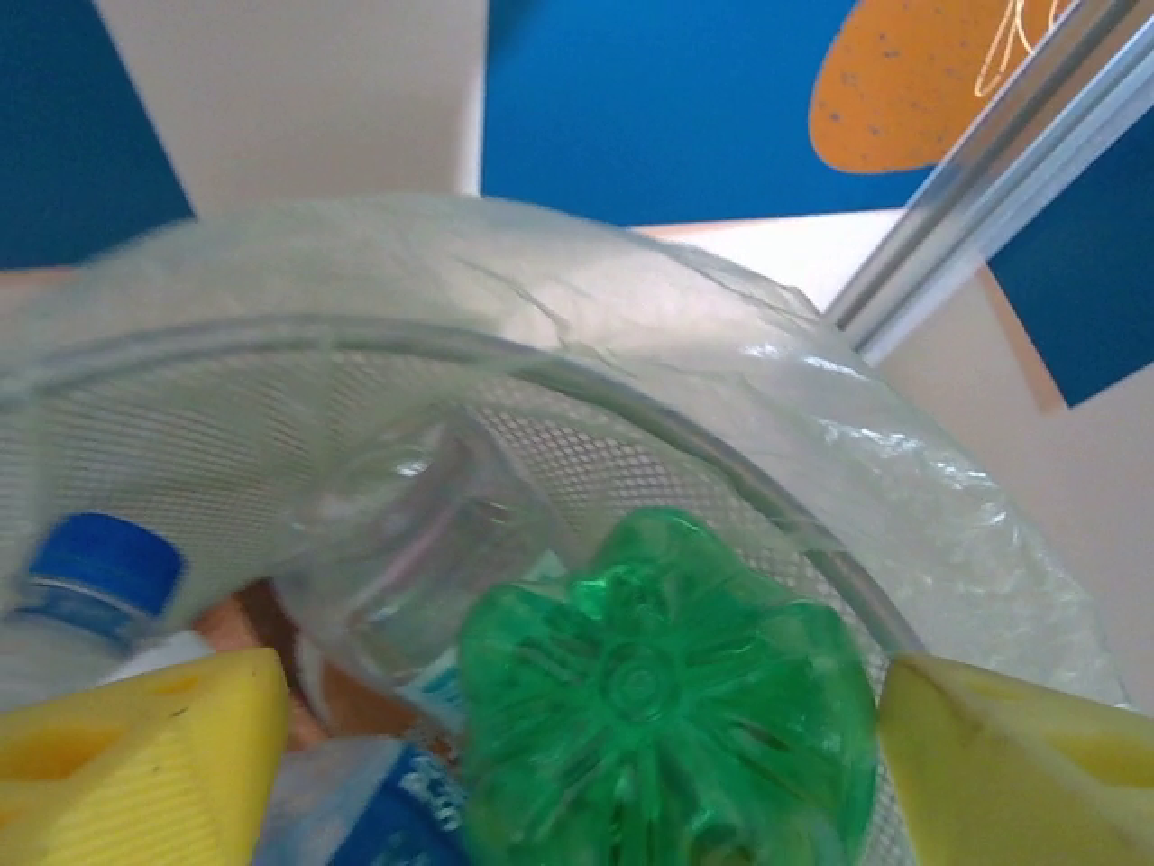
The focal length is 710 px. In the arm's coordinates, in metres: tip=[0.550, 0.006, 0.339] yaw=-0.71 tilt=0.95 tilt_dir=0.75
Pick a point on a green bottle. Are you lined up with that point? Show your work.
Green bottle: at (657, 693)
Spot straight below the gripper: (571, 696)
Offset right in the image ≈ 0.011 m
Offset up in the image ≈ 0.001 m
Image right, in the arm's axes = (cos(yaw), sin(yaw)) = (cos(-0.71), sin(-0.71)) = (0.758, -0.652)
Image up, in the arm's axes = (-sin(yaw), cos(yaw)) = (0.652, 0.758)
Move = offset right · image right + offset up · image up = 0.011 · (0.758, -0.652) + 0.001 · (0.652, 0.758) = (0.009, -0.006) m
New position = tip + move = (0.550, 0.006) + (0.009, -0.006) = (0.559, 0.000) m
Length of the move = √(0.009² + (-0.006)²) = 0.011 m
Lined up (within 0.02 m)? 0.011 < 0.02, so yes
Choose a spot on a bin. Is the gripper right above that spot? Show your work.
Bin: at (541, 332)
Spot straight below the gripper: (571, 696)
Offset right in the image ≈ -0.006 m
Offset up in the image ≈ 0.070 m
Image right, in the arm's axes = (cos(yaw), sin(yaw)) = (cos(-0.71), sin(-0.71)) = (0.758, -0.652)
Image up, in the arm's axes = (-sin(yaw), cos(yaw)) = (0.652, 0.758)
Move = offset right · image right + offset up · image up = -0.006 · (0.758, -0.652) + 0.070 · (0.652, 0.758) = (0.041, 0.057) m
New position = tip + move = (0.550, 0.006) + (0.041, 0.057) = (0.591, 0.063) m
Length of the move = √(0.041² + 0.057²) = 0.070 m
Lined up (within 0.02 m)? 0.070 ≥ 0.02, so no
